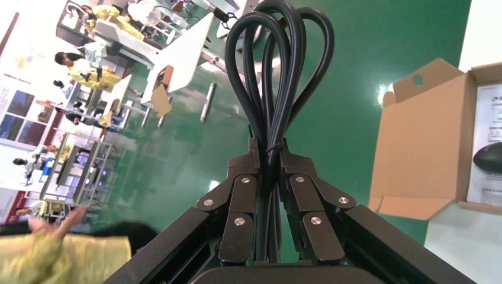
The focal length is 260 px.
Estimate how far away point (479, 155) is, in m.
0.429
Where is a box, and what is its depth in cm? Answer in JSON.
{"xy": [420, 148], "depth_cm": 50.7}
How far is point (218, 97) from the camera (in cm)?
293.3
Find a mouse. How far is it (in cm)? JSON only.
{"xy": [488, 158], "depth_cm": 41.4}
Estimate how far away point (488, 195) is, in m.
0.415
